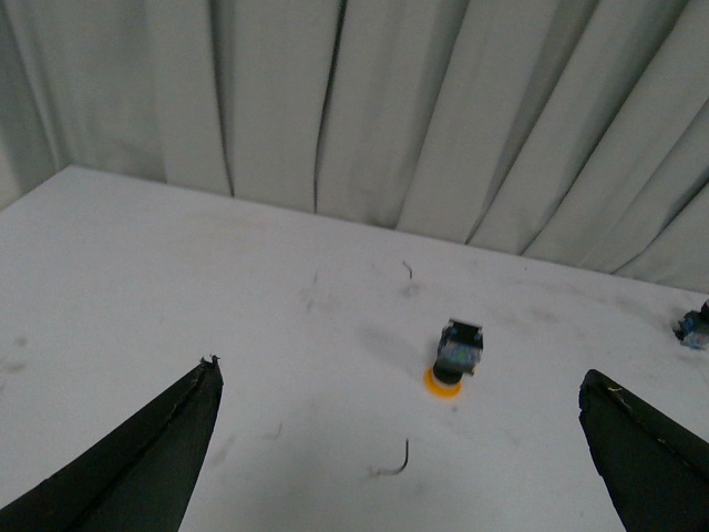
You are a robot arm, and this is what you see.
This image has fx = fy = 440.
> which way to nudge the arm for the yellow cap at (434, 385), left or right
Right.
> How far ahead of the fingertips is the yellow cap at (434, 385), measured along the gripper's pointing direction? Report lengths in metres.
0.248 m.
